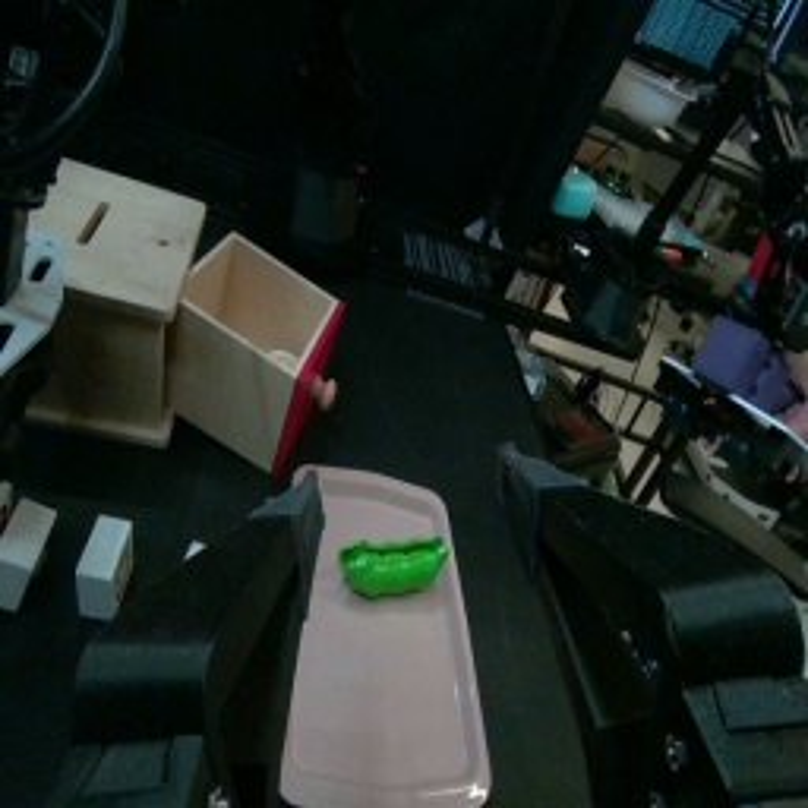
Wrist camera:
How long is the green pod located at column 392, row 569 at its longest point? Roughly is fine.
approx. 8cm

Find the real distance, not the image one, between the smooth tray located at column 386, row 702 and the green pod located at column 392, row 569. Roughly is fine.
approx. 7cm

